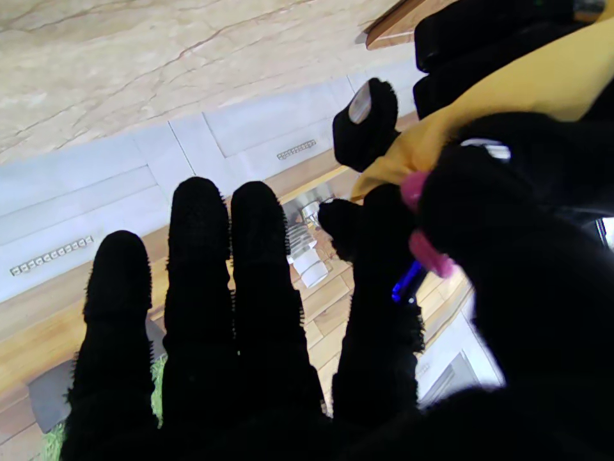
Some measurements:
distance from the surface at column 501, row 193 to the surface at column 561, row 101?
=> 0.063 meters
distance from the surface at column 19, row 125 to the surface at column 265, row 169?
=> 0.298 meters
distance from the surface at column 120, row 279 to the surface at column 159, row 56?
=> 0.215 meters
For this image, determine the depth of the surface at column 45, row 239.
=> 0.325 meters
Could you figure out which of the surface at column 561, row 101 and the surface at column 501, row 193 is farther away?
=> the surface at column 561, row 101
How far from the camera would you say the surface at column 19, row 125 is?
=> 0.246 meters
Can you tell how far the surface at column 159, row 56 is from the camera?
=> 0.253 meters
